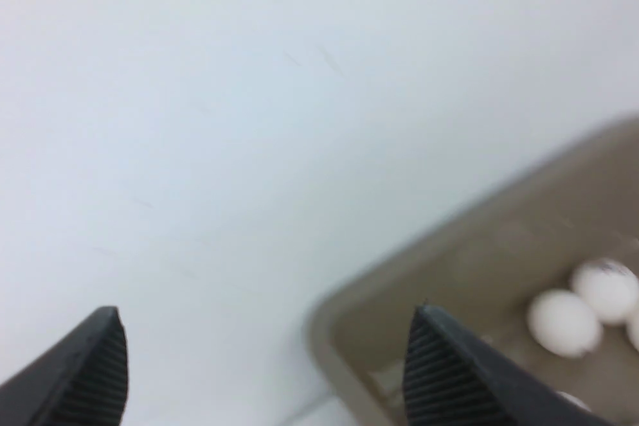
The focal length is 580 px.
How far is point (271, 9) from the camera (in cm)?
21.4
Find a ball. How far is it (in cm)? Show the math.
Pixel: (562, 320)
Edge pixels: (542, 346), (585, 303)
Apparent size = sqrt((585 - 542)^2 + (346 - 303)^2) = 61 px
Actual size: about 3.7 cm
Distance = focal length * actual size / apparent size = 580 * 3.7 / 61 = 35.2 cm
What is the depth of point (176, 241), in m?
0.249
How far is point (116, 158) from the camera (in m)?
0.216
